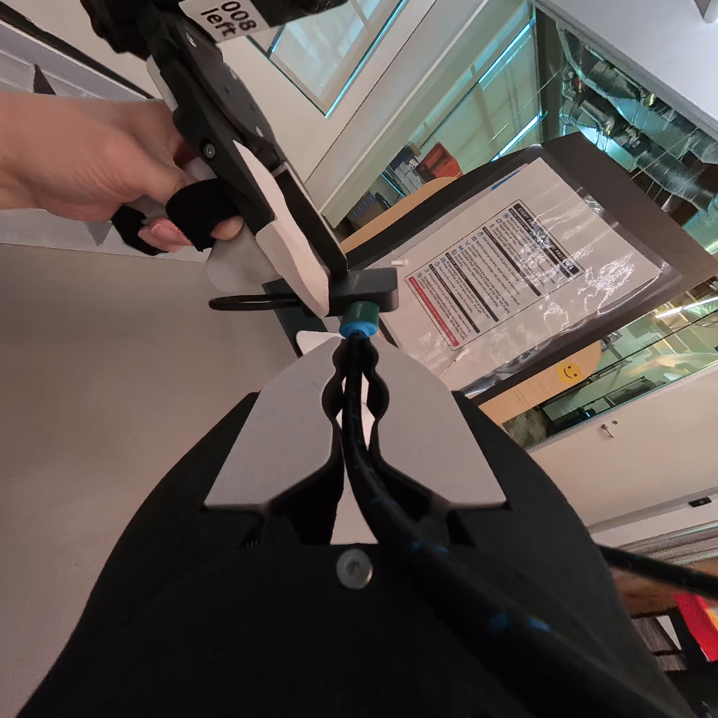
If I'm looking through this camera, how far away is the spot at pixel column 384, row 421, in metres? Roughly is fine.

0.08 metres.

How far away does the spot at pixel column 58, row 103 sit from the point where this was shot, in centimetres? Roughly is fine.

14 centimetres.

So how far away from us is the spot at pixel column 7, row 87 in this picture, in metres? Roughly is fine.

0.33 metres.

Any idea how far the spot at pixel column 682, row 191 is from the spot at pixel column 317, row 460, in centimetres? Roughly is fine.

478 centimetres.

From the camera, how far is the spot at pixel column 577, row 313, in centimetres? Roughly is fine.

35 centimetres.

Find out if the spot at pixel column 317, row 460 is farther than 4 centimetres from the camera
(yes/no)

Yes.

